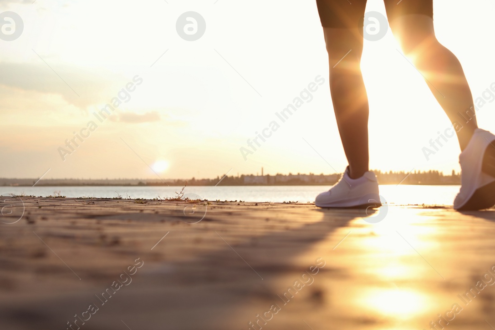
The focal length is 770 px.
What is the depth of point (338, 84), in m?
2.454
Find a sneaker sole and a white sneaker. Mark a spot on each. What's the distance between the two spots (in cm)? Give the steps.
Sneaker sole: pixel (493, 170), depth ≈ 218.5 cm
White sneaker: pixel (482, 171), depth ≈ 218.9 cm
Difference across the image ≈ 3.2 cm
Depth difference = 218.9 − 218.5 = 0.4 cm
Straight-line distance = √(difference across the image² + depth difference²) = √(3.2² + 0.4²) = 3.2 cm
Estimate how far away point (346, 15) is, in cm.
242.4
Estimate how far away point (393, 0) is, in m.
2.308
